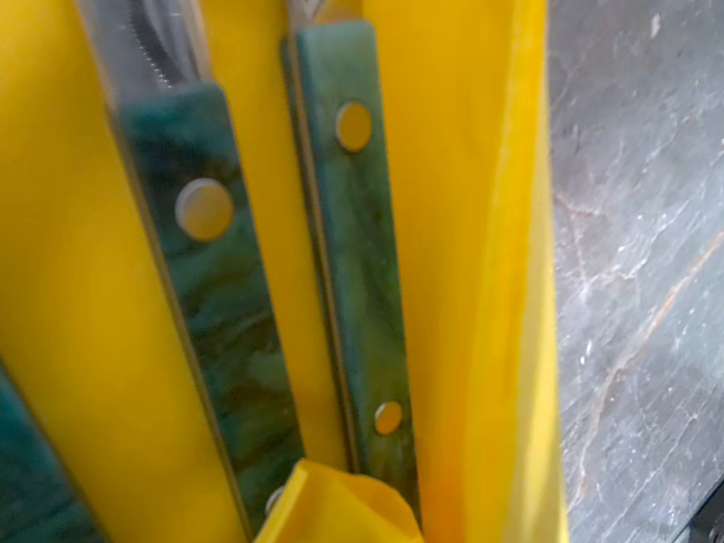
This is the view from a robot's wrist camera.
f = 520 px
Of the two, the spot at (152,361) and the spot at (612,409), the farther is the spot at (612,409).
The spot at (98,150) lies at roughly 61 mm from the camera.
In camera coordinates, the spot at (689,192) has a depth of 165 mm.
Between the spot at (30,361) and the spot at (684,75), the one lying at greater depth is the spot at (684,75).
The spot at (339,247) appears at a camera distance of 78 mm.
